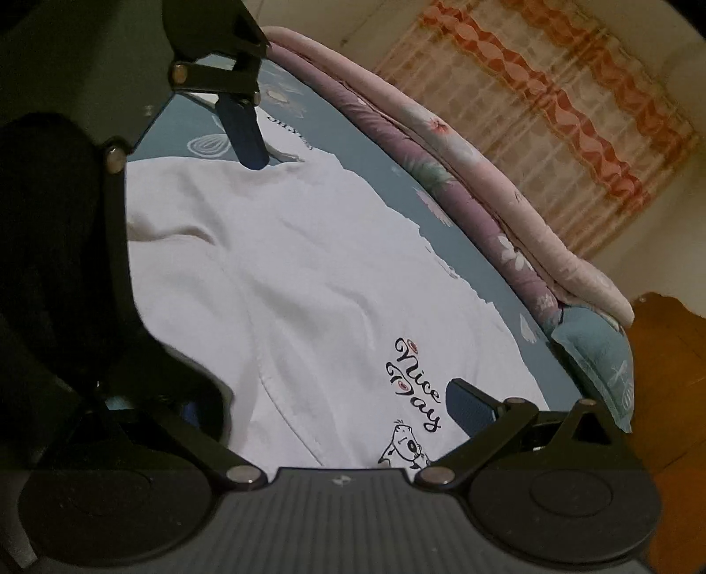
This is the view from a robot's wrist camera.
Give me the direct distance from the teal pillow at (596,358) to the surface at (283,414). 93.1 cm
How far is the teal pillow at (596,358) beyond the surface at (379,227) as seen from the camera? 29.4 cm
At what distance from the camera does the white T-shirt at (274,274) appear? 21.9 cm
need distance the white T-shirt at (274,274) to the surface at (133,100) 15.7 cm
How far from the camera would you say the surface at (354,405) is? 18.9 cm
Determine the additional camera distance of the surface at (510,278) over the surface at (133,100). 82.6 cm
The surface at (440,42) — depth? 198.5 cm
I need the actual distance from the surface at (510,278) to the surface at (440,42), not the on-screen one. 237.7 cm
